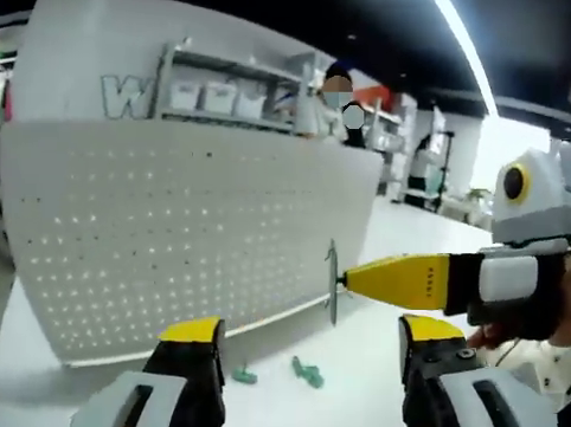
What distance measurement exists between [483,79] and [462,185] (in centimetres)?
245.2

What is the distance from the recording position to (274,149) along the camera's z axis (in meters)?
0.374

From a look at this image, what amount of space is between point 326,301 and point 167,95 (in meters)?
2.006

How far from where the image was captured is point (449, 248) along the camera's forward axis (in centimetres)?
105.2

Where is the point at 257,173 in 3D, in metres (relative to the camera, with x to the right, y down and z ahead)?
(-0.042, -0.059, 0.371)

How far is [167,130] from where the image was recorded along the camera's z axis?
0.881 feet

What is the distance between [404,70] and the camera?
3.382m

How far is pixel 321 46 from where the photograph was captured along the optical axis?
3087 mm

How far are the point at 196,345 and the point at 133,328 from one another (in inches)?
13.01

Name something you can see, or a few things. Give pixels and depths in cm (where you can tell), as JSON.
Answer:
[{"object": "hook assembly", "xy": [333, 280]}, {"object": "white perforated mounting plate", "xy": [164, 232], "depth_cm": 31.0}, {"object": "white table", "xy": [69, 386]}]

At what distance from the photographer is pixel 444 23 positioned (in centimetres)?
192.4

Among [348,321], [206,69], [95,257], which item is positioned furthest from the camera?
[206,69]

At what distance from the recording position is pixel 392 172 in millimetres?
4309

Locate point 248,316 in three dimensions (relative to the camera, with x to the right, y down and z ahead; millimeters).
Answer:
(-75, 200, 460)

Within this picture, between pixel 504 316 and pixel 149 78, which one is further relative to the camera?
pixel 149 78

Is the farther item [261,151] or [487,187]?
[487,187]

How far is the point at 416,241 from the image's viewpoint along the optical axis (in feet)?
3.584

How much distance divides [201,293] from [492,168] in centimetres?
555.2
